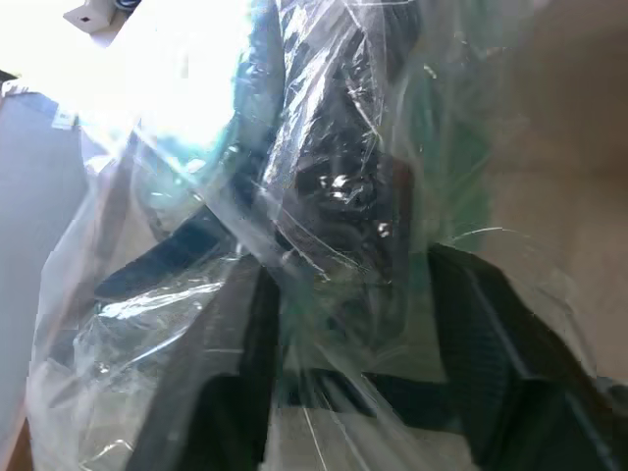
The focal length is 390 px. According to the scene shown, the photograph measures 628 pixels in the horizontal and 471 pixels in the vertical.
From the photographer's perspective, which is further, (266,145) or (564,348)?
(266,145)

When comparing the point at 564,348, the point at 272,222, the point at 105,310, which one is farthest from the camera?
the point at 105,310

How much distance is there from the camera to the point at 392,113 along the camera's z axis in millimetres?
91

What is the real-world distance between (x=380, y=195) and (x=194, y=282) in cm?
5.4

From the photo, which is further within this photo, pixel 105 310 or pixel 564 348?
pixel 105 310

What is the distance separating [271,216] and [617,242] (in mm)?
89

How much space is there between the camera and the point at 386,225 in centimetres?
8.3

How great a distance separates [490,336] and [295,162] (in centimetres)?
5.1

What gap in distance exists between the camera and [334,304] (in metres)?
0.09

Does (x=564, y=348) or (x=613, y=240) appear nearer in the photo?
(x=564, y=348)

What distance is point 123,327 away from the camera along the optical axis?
107mm

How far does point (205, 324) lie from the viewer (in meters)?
0.07

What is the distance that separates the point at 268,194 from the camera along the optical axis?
8.6 centimetres

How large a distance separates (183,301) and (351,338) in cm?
4.5

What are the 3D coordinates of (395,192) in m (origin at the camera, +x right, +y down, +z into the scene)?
(0.018, -0.010, 0.084)

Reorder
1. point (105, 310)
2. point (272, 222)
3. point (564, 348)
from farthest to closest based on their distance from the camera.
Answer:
1. point (105, 310)
2. point (272, 222)
3. point (564, 348)

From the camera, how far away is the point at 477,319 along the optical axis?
7.3cm

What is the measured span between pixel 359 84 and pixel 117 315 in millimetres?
91

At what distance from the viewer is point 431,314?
91mm

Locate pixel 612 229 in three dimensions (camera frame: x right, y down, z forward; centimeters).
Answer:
(7.8, -0.2, 10.0)

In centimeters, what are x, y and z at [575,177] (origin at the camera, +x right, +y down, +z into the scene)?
(7.3, -1.7, 10.7)

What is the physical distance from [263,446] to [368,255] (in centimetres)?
4.3

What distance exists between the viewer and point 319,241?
0.267ft
